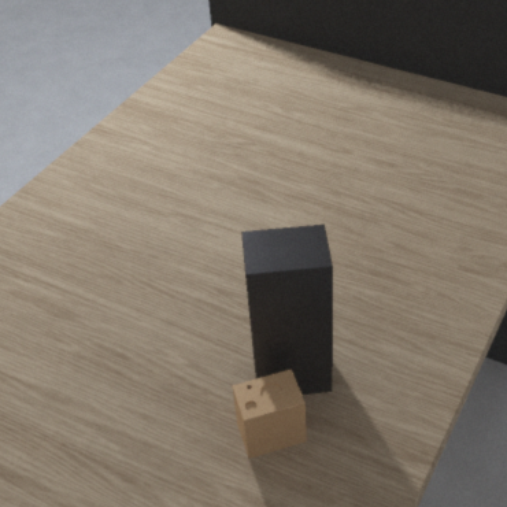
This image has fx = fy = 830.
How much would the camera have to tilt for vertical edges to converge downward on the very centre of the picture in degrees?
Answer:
46
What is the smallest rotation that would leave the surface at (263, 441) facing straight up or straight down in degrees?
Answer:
90
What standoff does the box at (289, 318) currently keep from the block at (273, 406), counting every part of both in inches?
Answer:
0.7
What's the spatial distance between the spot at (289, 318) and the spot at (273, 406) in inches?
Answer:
3.8
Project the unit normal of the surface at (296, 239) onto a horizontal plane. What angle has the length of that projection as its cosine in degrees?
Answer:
90
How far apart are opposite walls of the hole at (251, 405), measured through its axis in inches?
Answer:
0.5
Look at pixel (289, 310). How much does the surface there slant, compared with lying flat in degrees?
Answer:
90
